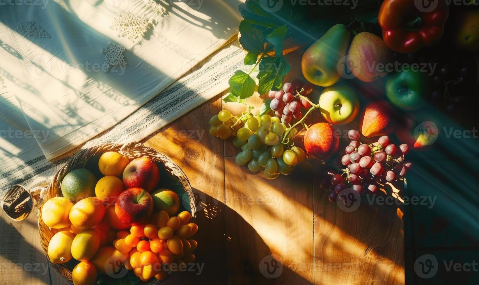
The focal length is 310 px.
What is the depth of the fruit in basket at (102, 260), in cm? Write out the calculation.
Edges: (108, 246), (98, 271)
True size ~ 7.8 cm
Size in the image = sqrt((108 - 98)**2 + (271 - 246)**2) = 27 px
Depth = focal length * true size / size in the image = 310 * 7.8 / 27 = 89.6 cm
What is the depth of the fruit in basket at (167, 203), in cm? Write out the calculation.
Edges: (153, 202), (180, 202)
True size ~ 8.1 cm
Size in the image = 180 - 153 = 27 px
Depth = focal length * true size / size in the image = 310 * 8.1 / 27 = 93.0 cm
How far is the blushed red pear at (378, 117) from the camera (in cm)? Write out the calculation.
Edges: (376, 101), (376, 136)
True size ~ 11.2 cm
Size in the image = 136 - 101 = 35 px
Depth = focal length * true size / size in the image = 310 * 11.2 / 35 = 99.2 cm
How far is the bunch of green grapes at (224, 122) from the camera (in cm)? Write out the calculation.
Edges: (209, 121), (244, 121)
True size ~ 12.0 cm
Size in the image = 244 - 209 = 35 px
Depth = focal length * true size / size in the image = 310 * 12.0 / 35 = 106.3 cm
